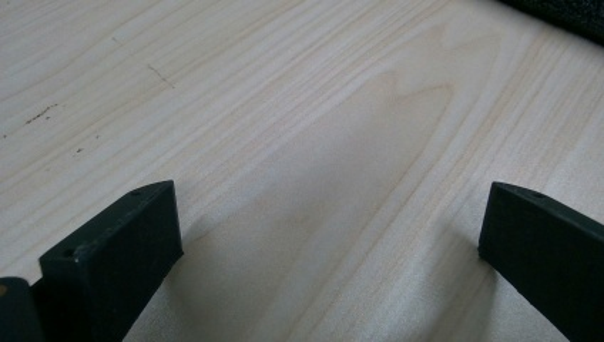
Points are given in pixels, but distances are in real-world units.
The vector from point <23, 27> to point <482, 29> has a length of 21.4 centimeters.
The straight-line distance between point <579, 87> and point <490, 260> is 9.2 centimeters.
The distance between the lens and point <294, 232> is 9.9 centimeters.
